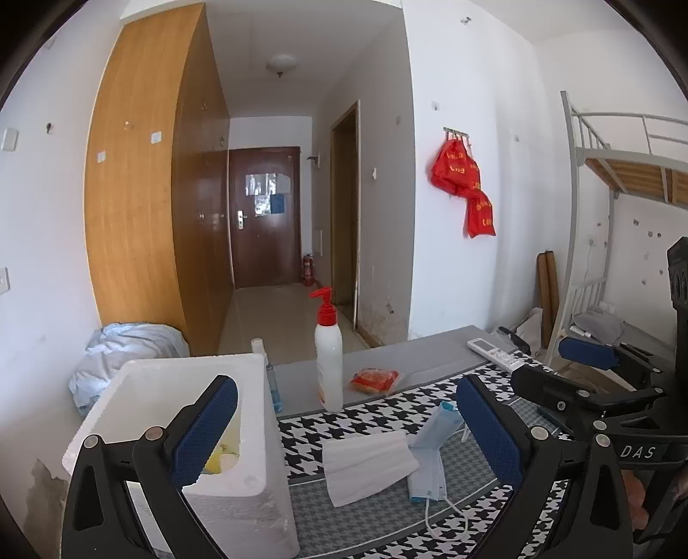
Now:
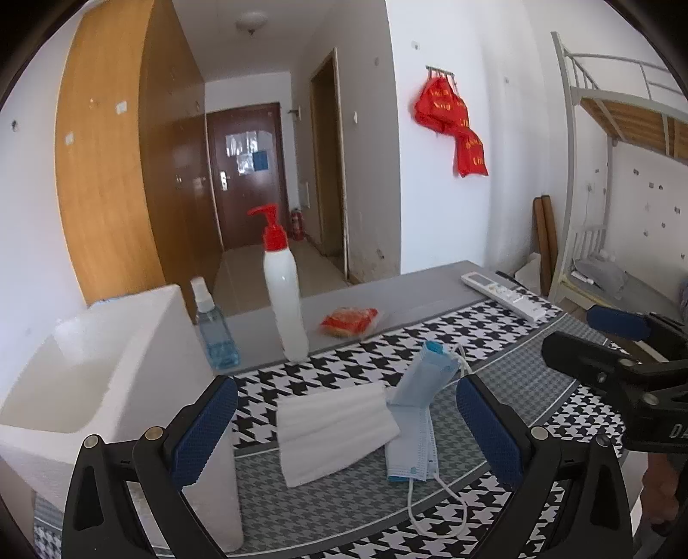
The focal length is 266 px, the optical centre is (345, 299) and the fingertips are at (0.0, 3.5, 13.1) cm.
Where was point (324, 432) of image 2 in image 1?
[361, 466]
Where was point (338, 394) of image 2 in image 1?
[369, 438]
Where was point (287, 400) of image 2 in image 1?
[329, 442]
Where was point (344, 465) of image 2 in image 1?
[377, 490]
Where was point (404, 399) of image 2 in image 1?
[422, 443]
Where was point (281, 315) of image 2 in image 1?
[327, 377]
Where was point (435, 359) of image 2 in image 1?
[447, 414]
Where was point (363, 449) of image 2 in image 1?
[391, 478]
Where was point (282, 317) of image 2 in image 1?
[328, 378]
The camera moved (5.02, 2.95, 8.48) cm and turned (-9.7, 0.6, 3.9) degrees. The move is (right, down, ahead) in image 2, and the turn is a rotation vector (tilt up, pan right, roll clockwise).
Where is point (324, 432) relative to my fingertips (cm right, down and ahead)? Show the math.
Match in image 1: (361, 466)
Lens distortion: too large to triangulate
Estimated depth ~ 23.6 cm
Right of the camera ~ -2.1 cm
Down from the camera ~ 13.1 cm
Offset = (right, down, depth) - fingertips = (-2.1, 13.1, 23.6) - (0.0, 3.5, 13.1) = (-2.1, 9.6, 10.5) cm
Would the fingertips close on that exact spot? no
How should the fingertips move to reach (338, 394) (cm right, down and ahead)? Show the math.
Match in image 1: (369, 438)
Lens distortion: too large to triangulate
Estimated depth ~ 28.1 cm
Right of the camera ~ -0.9 cm
Down from the camera ~ 10.5 cm
Offset = (right, down, depth) - fingertips = (-0.9, 10.5, 28.1) - (0.0, 3.5, 13.1) = (-0.9, 7.0, 15.0) cm
Would the fingertips close on that exact spot? no
